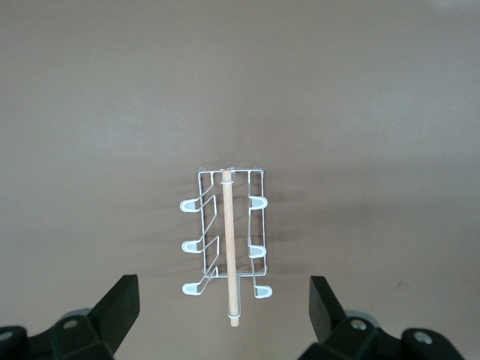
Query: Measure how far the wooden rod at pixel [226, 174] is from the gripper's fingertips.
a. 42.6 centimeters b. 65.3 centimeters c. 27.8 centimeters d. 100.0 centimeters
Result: c.
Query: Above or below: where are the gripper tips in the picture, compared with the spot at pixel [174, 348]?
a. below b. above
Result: b.
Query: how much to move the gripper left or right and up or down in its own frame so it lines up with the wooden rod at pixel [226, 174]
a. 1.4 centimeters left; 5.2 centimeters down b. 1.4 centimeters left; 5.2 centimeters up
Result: b.
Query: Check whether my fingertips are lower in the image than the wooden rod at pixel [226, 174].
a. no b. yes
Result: b.
